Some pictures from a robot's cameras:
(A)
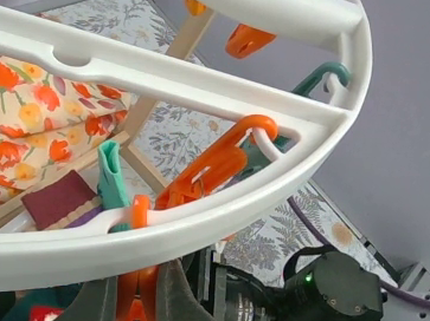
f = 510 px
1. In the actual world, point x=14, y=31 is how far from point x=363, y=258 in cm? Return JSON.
{"answer_cm": 80.5}
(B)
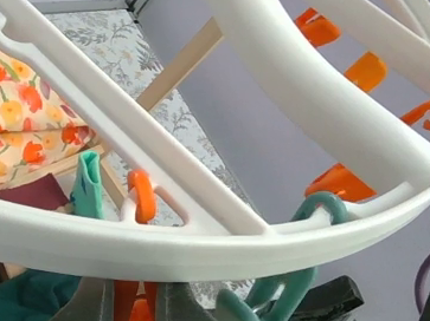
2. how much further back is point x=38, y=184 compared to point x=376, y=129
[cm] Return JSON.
{"answer_cm": 35.3}
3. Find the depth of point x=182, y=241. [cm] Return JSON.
{"answer_cm": 10.9}
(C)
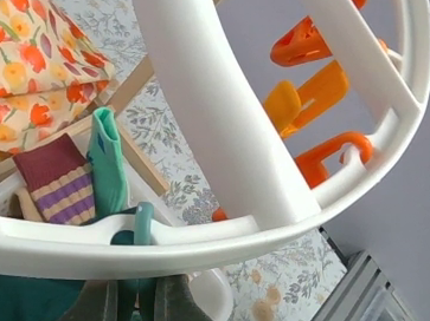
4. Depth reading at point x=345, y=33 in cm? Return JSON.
{"answer_cm": 19.1}
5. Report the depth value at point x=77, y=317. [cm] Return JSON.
{"answer_cm": 9.1}
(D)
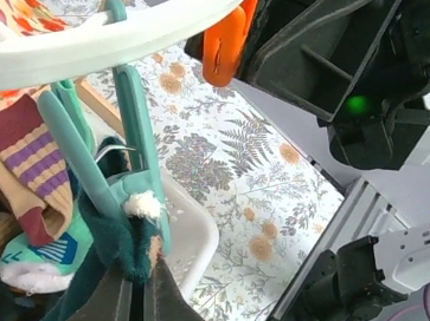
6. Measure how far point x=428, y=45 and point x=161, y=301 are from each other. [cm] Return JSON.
{"answer_cm": 29.2}
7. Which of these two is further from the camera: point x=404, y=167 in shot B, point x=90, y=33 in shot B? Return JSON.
{"answer": "point x=90, y=33 in shot B"}
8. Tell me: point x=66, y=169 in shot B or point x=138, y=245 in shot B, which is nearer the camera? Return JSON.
{"answer": "point x=138, y=245 in shot B"}
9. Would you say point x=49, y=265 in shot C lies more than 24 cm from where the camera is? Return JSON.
{"answer": false}
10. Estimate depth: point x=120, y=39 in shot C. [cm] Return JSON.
{"answer_cm": 83.6}
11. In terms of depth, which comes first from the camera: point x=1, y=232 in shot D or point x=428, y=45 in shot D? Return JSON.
{"answer": "point x=428, y=45 in shot D"}
